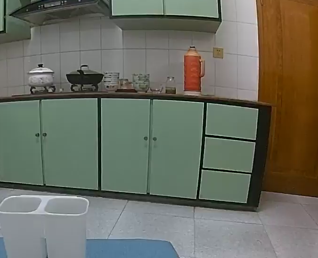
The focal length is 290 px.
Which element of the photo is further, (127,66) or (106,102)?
(127,66)

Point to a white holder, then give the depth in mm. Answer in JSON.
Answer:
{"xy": [43, 234], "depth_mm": 419}

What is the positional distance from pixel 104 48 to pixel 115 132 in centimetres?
90.6

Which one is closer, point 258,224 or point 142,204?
point 258,224

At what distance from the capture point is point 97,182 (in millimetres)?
2116

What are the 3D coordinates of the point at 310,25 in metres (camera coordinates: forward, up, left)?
(2.325, 1.028, -1.440)

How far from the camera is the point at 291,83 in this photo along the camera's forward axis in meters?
2.420

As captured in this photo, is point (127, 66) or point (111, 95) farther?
point (127, 66)

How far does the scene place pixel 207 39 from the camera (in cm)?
243.5

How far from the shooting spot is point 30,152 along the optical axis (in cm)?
212.8

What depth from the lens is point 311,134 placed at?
2.461 meters

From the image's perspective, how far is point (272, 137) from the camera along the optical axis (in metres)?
2.499

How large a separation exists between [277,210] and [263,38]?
144.3 centimetres

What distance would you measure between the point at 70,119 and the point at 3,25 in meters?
1.050

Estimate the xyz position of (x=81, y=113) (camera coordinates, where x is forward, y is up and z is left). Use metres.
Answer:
(2.049, 0.122, 0.555)

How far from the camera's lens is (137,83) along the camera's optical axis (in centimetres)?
209.0

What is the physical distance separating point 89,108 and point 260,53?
1555 millimetres

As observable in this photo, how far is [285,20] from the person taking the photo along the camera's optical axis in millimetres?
2344
